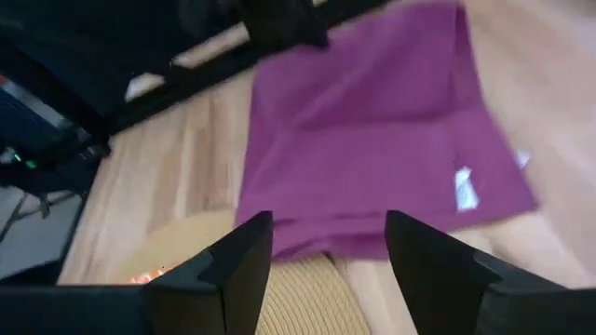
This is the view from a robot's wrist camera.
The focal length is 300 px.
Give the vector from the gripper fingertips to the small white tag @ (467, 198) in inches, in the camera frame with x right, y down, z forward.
(5.2, 0.3, 5.7)
